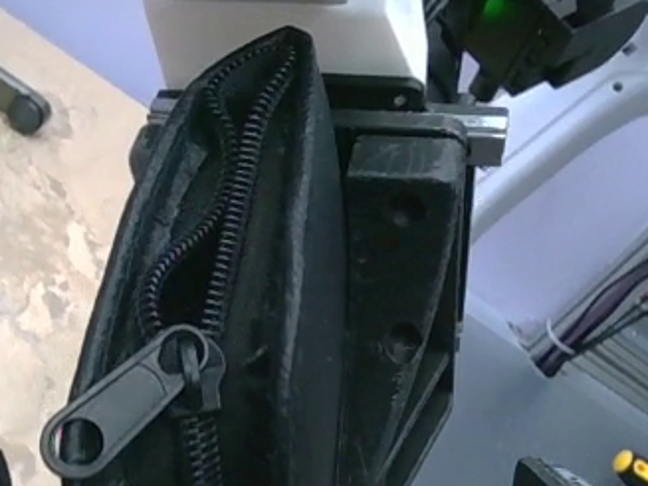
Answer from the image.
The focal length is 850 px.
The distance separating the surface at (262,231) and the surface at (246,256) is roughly 0.2 in.
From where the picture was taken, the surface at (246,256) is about 5.2 in away.
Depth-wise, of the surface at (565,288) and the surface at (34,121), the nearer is the surface at (34,121).
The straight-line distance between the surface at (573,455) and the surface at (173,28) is 25.9 in.
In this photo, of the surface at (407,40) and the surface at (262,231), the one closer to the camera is the surface at (262,231).
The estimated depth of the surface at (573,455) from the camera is 29.0 in.
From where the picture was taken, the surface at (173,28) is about 6.8 in away.
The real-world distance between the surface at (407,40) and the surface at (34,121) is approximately 19.5 in.
